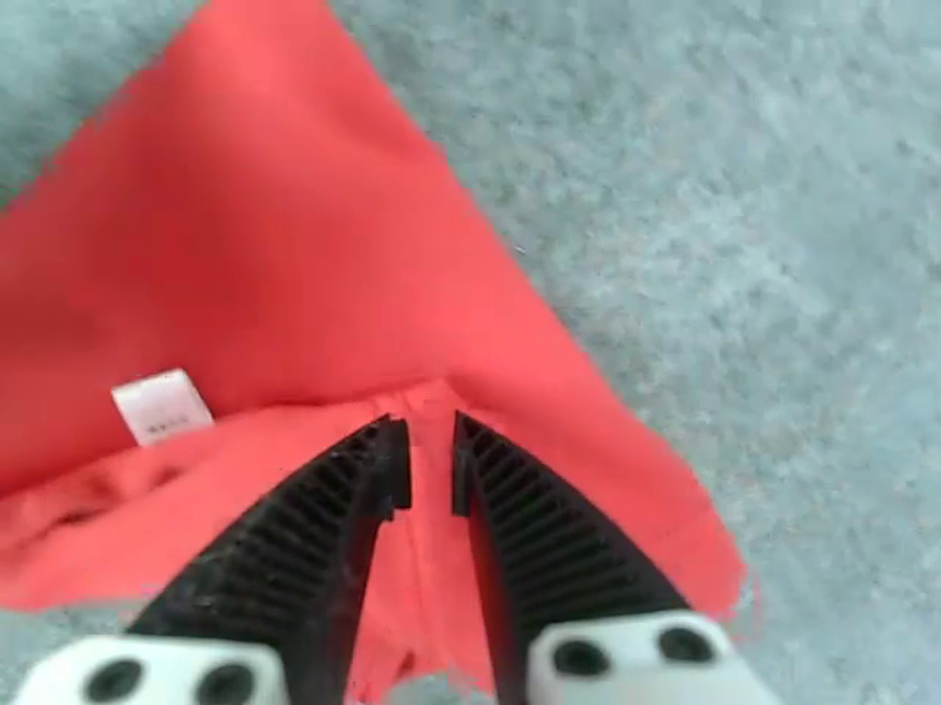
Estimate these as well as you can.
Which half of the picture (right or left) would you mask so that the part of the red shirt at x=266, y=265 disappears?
Left.
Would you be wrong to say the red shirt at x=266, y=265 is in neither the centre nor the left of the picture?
Yes.
